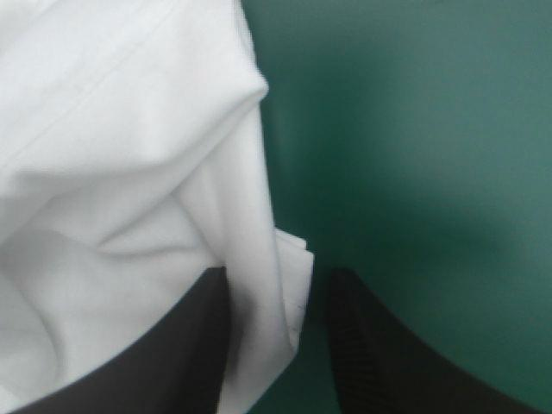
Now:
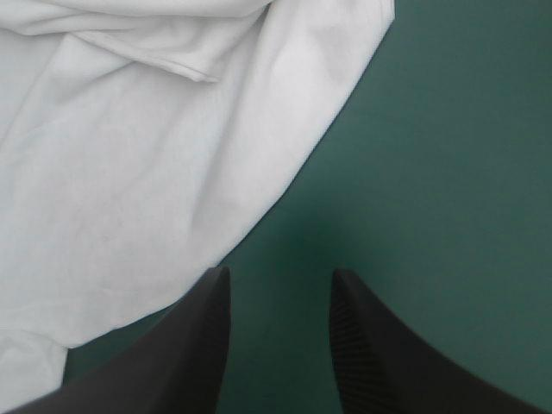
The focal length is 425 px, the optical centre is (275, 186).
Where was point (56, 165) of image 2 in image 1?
out of view
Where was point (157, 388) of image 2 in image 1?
on the gripper
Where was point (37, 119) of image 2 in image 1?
out of view
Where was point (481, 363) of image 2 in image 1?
out of view
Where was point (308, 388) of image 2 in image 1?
out of view
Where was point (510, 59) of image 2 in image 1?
out of view
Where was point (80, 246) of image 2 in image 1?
out of view
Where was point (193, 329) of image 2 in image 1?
on the gripper
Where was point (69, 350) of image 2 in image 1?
out of view
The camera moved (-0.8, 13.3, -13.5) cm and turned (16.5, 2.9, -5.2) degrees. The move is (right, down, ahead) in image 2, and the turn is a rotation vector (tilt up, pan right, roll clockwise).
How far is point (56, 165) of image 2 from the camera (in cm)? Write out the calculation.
Same point in image 1: out of view, so can't triangulate
Depth ≈ 25.3 cm
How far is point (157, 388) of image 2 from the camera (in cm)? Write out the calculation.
Same point in image 1: it moves with the camera, so can't triangulate
Depth ≈ 6.5 cm
